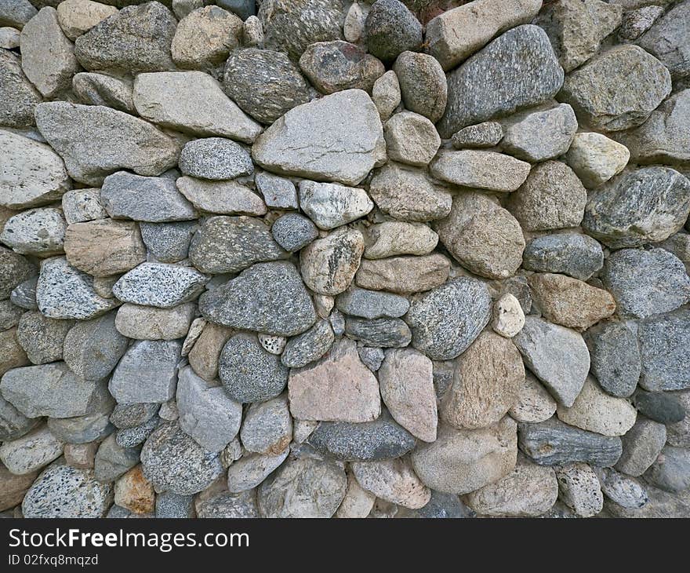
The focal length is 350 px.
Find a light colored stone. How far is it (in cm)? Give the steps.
Position in the image: (409, 392)
Endpoints: (396, 348), (426, 441)
Size in the image = √((426 − 396)² + (441 − 348)²) = 98 px
True size ≈ 22.9 cm
Distance = focal length × true size ÷ size in the image = 350 × 22.9 ÷ 98 = 81.8 cm
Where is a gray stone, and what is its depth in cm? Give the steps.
Position in the image: (96, 138)
Endpoints: (37, 124), (176, 160)
Size in the image = √((176 − 37)² + (160 − 124)²) = 144 px
True size ≈ 30.4 cm
Distance = focal length × true size ÷ size in the image = 350 × 30.4 ÷ 144 = 73.9 cm
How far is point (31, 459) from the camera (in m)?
0.846
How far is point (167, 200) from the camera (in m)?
0.743
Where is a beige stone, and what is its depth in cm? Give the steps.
Position in the image: (467, 457)
Endpoints: (415, 472), (517, 443)
Size in the image = √((517 − 415)² + (472 − 443)²) = 106 px
True size ≈ 25.6 cm
Distance = focal length × true size ÷ size in the image = 350 × 25.6 ÷ 106 = 84.5 cm
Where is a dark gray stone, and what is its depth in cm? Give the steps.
Position in the image: (502, 79)
Endpoints: (437, 126), (551, 48)
Size in the image = √((551 − 437)² + (126 − 48)²) = 138 px
True size ≈ 29.4 cm
Distance = focal length × true size ÷ size in the image = 350 × 29.4 ÷ 138 = 74.6 cm
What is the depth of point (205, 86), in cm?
72.9
